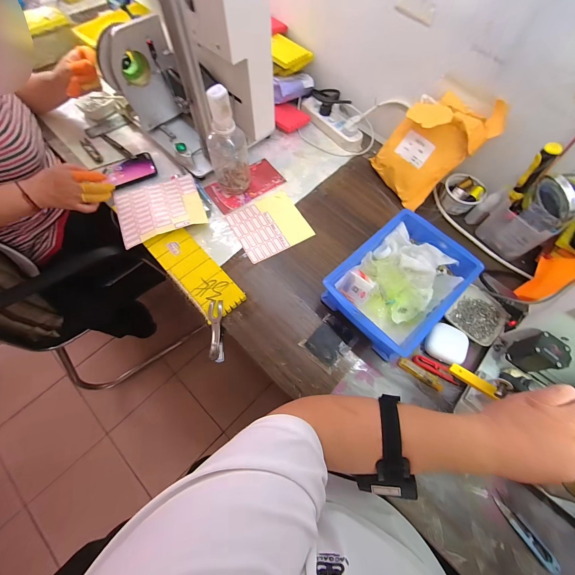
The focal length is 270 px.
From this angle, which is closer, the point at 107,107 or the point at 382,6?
the point at 382,6

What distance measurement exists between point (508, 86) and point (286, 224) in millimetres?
455

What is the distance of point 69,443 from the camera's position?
1225mm

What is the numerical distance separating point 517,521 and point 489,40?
75.0 centimetres

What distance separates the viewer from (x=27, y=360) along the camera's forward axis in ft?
4.403

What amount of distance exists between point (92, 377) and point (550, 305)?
1409 millimetres

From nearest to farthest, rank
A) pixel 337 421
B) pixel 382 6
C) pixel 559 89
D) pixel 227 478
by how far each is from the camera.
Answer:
pixel 227 478
pixel 337 421
pixel 559 89
pixel 382 6

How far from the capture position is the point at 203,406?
1.108 metres

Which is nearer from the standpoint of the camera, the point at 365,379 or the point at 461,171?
the point at 365,379

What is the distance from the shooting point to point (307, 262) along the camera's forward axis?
0.563m

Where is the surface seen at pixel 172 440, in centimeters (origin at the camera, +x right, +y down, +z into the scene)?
(-45.6, 61.1, 108.6)

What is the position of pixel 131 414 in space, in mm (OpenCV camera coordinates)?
(-603, 497, 1066)

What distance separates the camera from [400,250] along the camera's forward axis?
0.531 meters

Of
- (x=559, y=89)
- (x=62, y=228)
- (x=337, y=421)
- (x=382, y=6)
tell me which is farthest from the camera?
(x=62, y=228)

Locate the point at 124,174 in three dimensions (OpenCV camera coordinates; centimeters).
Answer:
(-37.0, -25.6, 64.5)

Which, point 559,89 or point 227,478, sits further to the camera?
point 559,89

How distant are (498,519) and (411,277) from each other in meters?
0.380

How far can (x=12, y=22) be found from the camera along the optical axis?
1.628 feet

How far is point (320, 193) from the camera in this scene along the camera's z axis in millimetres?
636

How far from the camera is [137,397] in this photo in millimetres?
1074

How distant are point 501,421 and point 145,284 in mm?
895

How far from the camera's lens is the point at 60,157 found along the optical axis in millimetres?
684

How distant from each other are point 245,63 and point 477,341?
66.4 cm
